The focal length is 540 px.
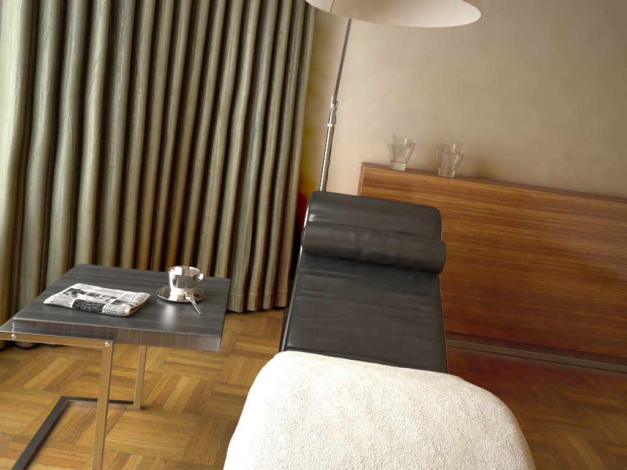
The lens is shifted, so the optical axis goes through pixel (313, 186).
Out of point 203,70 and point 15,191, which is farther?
point 203,70

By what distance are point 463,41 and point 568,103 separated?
0.71 metres

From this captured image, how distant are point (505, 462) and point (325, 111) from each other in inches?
94.3

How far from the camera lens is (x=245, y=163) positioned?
2.88m

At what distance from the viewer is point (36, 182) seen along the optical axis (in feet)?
7.11

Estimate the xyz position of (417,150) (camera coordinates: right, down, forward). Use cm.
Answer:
(63, -22, 324)

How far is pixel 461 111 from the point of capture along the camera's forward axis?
10.5ft

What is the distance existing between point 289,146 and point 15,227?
4.57ft

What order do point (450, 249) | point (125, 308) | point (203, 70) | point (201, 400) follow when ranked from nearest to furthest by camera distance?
point (125, 308), point (201, 400), point (203, 70), point (450, 249)

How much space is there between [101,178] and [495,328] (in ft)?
6.96

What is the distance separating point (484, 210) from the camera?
2.82 m

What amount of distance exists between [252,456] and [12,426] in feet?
3.72

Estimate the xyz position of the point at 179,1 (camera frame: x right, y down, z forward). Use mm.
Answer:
(-611, -840, 2457)

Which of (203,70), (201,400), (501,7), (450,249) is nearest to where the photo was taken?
(201,400)

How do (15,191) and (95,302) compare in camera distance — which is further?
(15,191)

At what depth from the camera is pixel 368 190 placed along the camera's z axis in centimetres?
284

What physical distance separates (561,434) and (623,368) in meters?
0.98

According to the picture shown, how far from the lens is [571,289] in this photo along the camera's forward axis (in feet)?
9.32

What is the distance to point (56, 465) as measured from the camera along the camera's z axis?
1594 millimetres

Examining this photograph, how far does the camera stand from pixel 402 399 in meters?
1.22

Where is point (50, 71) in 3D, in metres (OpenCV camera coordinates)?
(-1.02, -0.45, 2.11)

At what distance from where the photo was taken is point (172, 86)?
250 cm
